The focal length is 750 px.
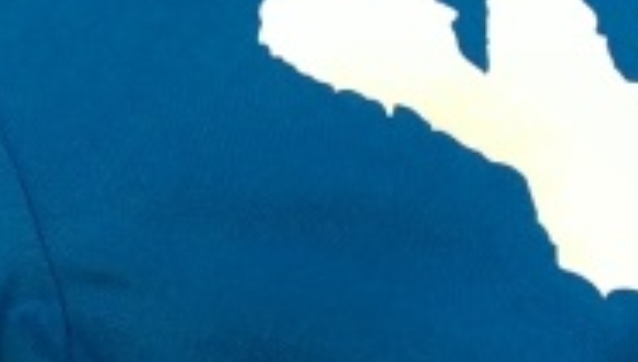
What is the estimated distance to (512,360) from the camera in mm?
87

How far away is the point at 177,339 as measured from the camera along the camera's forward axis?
0.084 meters

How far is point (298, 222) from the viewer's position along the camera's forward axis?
9.3 cm

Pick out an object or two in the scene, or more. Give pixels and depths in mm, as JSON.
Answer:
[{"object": "cloth", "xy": [215, 184], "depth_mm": 95}]

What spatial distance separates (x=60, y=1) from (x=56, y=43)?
1.0 centimetres

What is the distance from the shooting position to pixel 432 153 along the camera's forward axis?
0.102 m

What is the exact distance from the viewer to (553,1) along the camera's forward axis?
13.5 cm

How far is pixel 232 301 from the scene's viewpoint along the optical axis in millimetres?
86

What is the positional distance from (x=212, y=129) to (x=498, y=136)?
1.53 inches

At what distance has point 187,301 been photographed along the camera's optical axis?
86 mm

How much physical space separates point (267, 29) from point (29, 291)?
0.166ft

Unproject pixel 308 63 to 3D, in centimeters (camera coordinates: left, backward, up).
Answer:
(0.2, -10.8, 1.6)

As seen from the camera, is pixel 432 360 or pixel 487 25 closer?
pixel 432 360

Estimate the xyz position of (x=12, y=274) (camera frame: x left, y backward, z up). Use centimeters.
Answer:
(3.8, -8.8, -1.1)

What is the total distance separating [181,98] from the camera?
0.102m

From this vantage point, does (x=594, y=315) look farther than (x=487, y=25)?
No

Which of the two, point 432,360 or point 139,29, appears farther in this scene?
point 139,29

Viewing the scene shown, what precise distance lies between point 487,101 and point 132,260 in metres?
0.054
